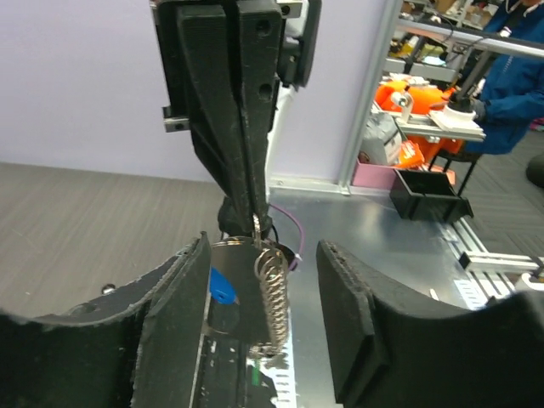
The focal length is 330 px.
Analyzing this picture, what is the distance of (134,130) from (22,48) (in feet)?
0.862

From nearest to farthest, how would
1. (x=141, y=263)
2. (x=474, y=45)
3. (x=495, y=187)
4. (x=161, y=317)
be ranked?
1. (x=161, y=317)
2. (x=141, y=263)
3. (x=474, y=45)
4. (x=495, y=187)

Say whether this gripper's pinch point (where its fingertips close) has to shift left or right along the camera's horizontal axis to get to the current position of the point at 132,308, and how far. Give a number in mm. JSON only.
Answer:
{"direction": "left", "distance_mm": 27}

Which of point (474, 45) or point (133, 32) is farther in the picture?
point (474, 45)

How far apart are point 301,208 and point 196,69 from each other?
64.1 centimetres

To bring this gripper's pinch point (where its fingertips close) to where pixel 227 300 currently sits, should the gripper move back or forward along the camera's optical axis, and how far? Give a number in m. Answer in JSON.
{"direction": "forward", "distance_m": 0.056}

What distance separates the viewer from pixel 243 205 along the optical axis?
194 millimetres

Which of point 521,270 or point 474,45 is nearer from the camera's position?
point 521,270

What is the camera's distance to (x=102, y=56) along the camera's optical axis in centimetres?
69.2

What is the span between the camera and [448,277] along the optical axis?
663 mm

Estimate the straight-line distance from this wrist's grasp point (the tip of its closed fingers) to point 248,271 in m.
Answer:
0.057

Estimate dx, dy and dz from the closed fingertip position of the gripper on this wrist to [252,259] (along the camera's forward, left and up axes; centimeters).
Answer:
(4.9, 0.8, -1.4)

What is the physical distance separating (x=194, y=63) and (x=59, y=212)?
0.669m

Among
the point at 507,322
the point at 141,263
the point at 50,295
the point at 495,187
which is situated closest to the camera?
the point at 507,322

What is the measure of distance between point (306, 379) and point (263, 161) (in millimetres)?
392

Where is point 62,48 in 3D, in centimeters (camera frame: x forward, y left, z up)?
(68.2, 43.5, 32.6)

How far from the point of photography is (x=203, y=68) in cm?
16.6

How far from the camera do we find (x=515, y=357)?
0.119 feet

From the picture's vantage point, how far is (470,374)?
4.4 cm

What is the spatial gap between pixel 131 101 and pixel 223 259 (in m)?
0.678

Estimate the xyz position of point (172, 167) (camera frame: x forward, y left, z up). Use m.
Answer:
(0.847, 0.253, 0.096)

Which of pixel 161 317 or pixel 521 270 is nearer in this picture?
pixel 161 317

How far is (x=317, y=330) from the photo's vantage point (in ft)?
1.757

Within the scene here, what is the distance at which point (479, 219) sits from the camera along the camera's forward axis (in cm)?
222.3

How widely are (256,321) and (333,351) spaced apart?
0.338 feet

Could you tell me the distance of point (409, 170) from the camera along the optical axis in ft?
2.785

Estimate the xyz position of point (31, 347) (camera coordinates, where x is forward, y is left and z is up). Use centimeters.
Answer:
(4.1, 3.0, -1.7)
